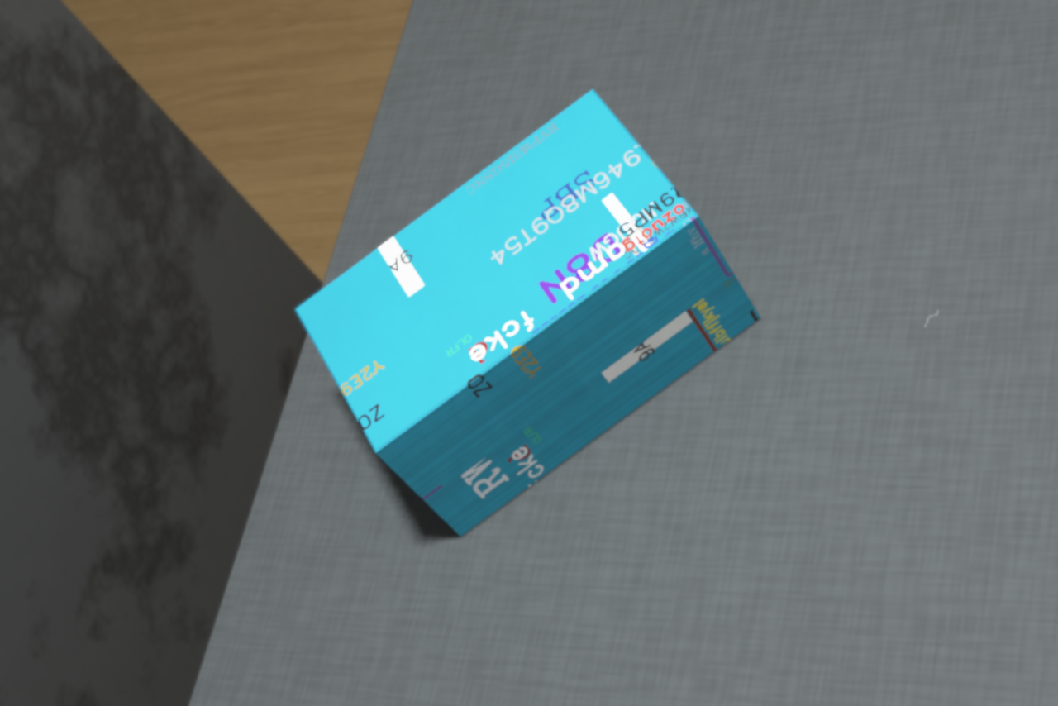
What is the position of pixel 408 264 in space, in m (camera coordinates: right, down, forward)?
(-0.043, -0.032, 0.669)

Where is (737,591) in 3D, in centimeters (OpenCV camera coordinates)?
(6.9, 7.9, 62.3)

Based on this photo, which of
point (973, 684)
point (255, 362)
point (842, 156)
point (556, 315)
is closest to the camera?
point (973, 684)

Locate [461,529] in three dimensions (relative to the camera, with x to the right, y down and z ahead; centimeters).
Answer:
(-2.4, 6.4, 67.8)

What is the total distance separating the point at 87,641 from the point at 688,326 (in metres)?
0.529

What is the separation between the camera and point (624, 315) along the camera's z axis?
2.105 feet

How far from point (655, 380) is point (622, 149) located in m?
0.084

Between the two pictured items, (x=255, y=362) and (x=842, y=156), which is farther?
(x=255, y=362)

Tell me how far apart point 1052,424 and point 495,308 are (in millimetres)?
187

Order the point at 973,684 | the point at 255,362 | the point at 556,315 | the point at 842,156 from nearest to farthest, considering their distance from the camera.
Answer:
the point at 973,684
the point at 556,315
the point at 842,156
the point at 255,362

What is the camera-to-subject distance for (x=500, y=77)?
0.797m

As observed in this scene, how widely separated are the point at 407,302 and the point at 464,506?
0.249ft

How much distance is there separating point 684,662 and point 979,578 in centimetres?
9.9

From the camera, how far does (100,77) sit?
42.41 inches

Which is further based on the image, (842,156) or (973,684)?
(842,156)

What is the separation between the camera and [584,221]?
2.114 feet

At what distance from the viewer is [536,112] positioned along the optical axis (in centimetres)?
77.7

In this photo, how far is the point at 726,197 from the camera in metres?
0.711

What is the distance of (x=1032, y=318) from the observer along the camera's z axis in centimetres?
62.9

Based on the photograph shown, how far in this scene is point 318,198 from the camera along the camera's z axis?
2032 mm

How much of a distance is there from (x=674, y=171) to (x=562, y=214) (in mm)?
93

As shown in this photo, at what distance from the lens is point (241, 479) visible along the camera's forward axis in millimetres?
1189
